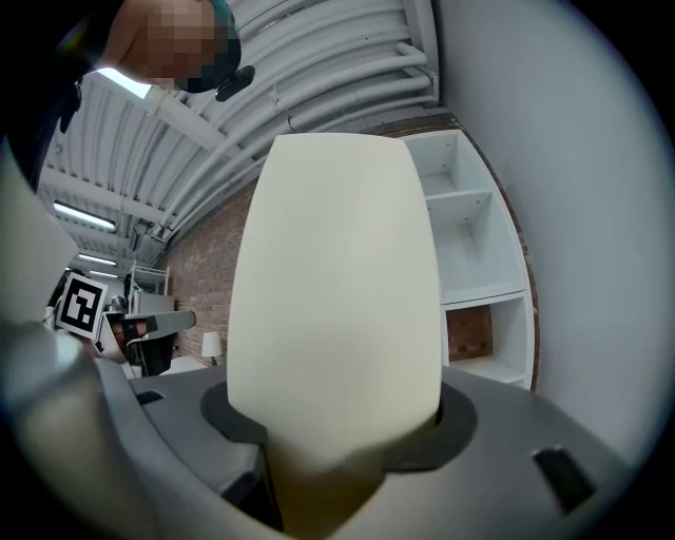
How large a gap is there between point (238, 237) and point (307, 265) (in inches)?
60.30

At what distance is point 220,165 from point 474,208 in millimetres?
2004

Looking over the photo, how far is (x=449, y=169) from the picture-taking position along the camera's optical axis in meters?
0.625

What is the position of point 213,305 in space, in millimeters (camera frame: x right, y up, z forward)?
(-1192, -344, 1279)

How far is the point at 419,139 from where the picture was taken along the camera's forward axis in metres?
0.505

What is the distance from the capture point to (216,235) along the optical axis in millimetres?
1480

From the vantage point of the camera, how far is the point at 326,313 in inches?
2.17

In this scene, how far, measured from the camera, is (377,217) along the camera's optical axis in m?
0.065

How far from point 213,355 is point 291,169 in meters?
1.428

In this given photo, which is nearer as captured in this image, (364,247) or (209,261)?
(364,247)

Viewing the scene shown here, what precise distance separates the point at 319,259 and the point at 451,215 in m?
0.682

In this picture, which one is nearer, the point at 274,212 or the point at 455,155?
the point at 274,212

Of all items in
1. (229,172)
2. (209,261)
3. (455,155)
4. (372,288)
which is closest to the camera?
(372,288)

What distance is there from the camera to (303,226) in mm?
64

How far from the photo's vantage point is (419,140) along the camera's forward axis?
0.510 m

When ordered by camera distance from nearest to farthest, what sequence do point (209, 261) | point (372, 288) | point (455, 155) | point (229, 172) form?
point (372, 288), point (455, 155), point (229, 172), point (209, 261)

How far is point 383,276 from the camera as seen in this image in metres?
0.059

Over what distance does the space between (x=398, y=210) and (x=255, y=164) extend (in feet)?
5.406

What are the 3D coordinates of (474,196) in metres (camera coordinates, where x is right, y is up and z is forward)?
(0.459, 0.246, 0.413)

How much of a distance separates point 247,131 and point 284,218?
4.749 ft

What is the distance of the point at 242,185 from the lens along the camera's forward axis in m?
1.479

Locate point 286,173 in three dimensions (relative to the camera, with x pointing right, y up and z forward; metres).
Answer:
(-0.026, 0.049, 0.072)

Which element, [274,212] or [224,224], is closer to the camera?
[274,212]
